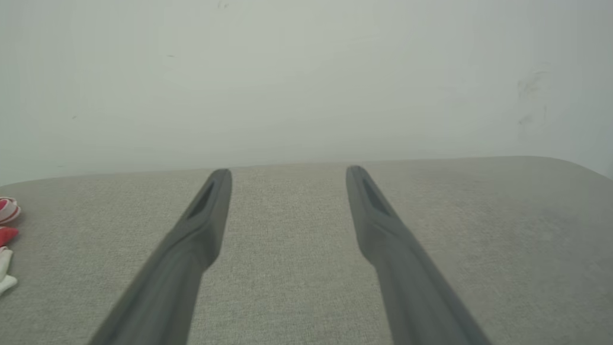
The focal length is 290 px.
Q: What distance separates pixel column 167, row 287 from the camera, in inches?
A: It's about 2.5 in away.
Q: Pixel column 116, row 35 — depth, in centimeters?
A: Depth: 50.2 cm.
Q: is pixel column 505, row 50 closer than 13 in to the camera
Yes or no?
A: No
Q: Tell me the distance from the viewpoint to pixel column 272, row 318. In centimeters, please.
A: 24.0 cm.
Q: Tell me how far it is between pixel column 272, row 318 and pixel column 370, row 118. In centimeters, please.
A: Straight line: 51.3 cm.
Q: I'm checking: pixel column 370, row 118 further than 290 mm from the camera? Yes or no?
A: Yes
